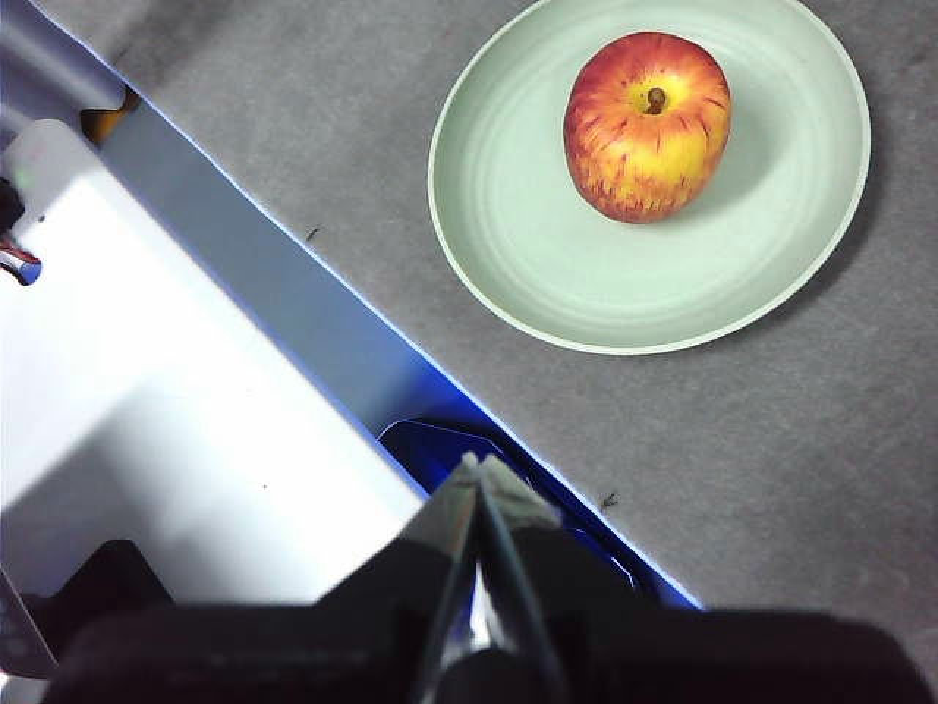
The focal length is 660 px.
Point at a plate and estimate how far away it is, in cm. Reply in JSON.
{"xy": [588, 282], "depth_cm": 32.2}
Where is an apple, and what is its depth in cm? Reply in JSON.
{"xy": [650, 109], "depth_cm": 26.9}
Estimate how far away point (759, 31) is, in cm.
31.7
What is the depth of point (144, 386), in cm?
39.1
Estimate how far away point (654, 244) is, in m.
0.32
